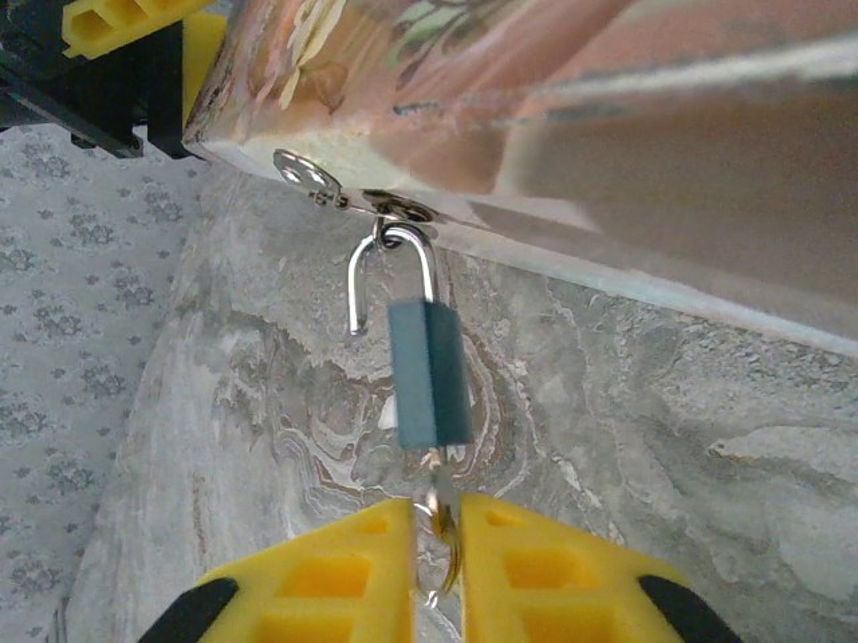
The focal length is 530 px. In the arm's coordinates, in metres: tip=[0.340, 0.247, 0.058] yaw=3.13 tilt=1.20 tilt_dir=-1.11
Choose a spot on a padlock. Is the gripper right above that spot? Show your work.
Padlock: pixel (431, 374)
Going straight down, the gripper lands at: (584, 539)
Offset right in the image ≈ 0.016 m (measured parallel to the ground, though from here the point appears left of the landing spot)
Offset up in the image ≈ 0.018 m
Image right, in the arm's axes = (cos(yaw), sin(yaw)) = (cos(3.13), sin(3.13)) = (-1.000, 0.012)
Image up, in the arm's axes = (-sin(yaw), cos(yaw)) = (-0.012, -1.000)
Move = offset right * image right + offset up * image up = 0.016 * (-1.000, 0.012) + 0.018 * (-0.012, -1.000) = (-0.016, -0.018) m
New position = tip + move = (0.340, 0.247) + (-0.016, -0.018) = (0.324, 0.229) m
Distance to move = sqrt((-0.016)^2 + (-0.018)^2) = 0.024 m
Lined up (within 0.02 m)? 0.024 >= 0.02, so no
